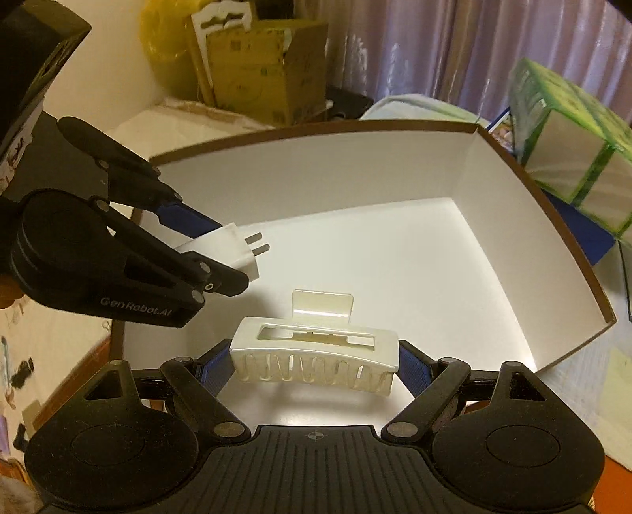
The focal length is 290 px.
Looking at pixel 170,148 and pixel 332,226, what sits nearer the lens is pixel 332,226.
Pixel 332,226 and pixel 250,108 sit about 0.922m from each other.
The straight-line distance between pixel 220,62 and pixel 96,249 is 1.161m.
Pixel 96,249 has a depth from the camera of 0.083m.
